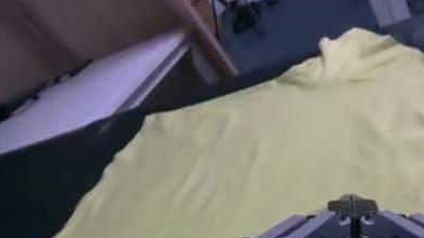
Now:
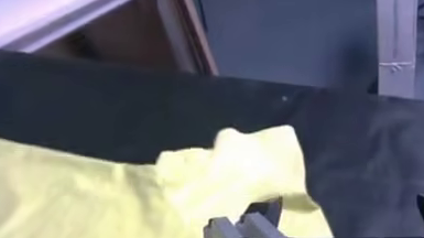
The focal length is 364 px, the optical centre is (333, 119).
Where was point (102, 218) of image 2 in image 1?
[246, 144]
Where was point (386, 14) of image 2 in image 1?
out of view
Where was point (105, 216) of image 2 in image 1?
[247, 143]
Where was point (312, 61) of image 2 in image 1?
hidden
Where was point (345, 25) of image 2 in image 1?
hidden
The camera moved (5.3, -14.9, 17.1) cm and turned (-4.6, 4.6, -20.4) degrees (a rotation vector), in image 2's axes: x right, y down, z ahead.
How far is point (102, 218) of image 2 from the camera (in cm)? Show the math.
In image 1: (246, 144)
Lens distortion: small
Without the rotation = (246, 144) rotated by (4.6, -4.6, 20.4) degrees = (217, 78)
Disparity in y = 78 - 218 = -140 px
Pixels from centre = 78 - 119 = -41 px
Depth = (focal length × move down - pixels from centre × move ahead) / disparity = (364 × (-14.9) - (-41) × 17.1) / (-140) = (-5423.6 - (-701.1)) / (-140) = -4722.5 / (-140) = 33.7 cm
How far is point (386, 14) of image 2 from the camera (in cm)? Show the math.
In image 1: out of view, so can't triangulate
Depth ≈ 103.7 cm
